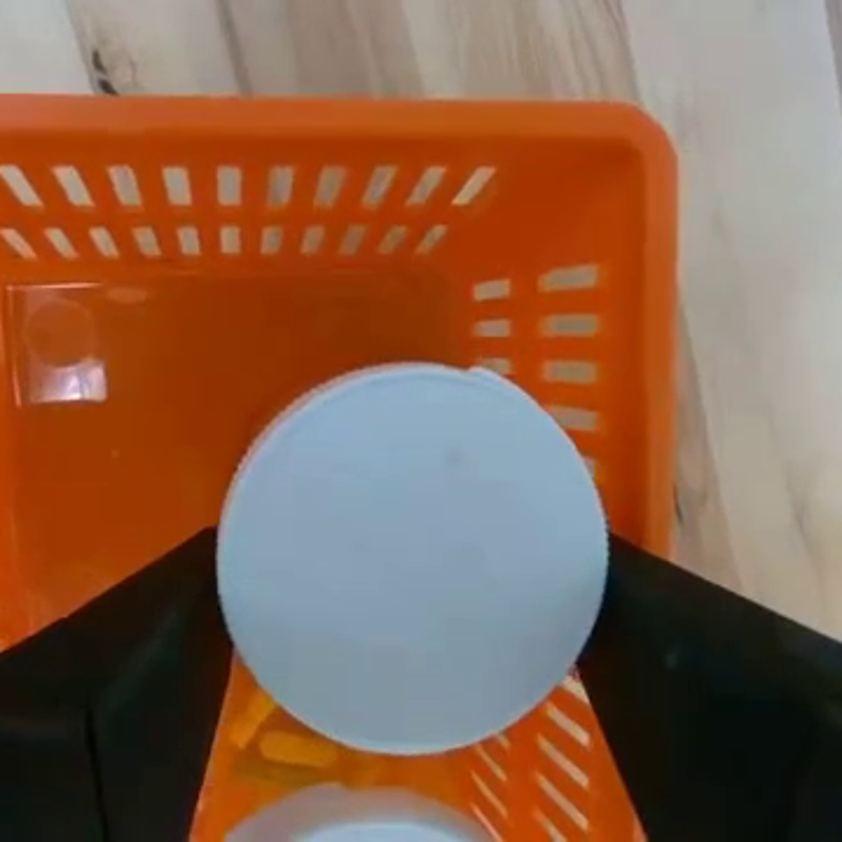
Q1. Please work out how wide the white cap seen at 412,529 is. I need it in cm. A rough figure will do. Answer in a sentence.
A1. The estimated width of the white cap seen at 412,529 is 4cm.

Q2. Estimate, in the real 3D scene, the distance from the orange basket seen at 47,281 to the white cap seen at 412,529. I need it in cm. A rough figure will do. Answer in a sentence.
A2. In the real scene, the orange basket seen at 47,281 and the white cap seen at 412,529 are separated by 9cm, point to point.

